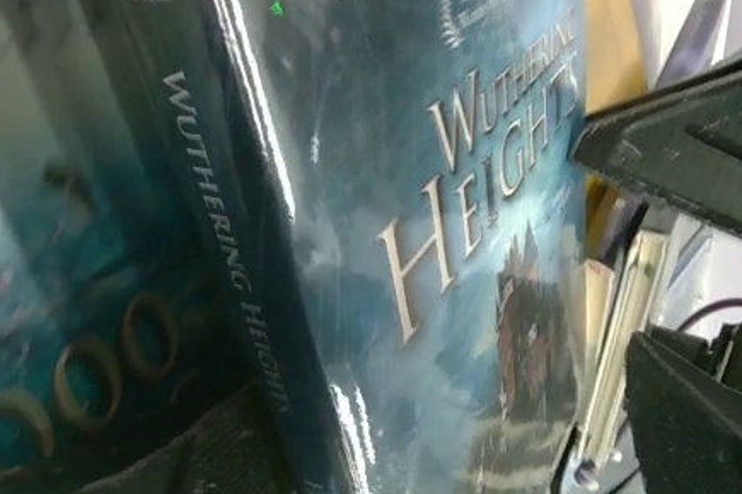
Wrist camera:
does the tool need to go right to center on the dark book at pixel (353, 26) no
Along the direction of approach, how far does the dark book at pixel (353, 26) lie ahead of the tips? 0.2 in
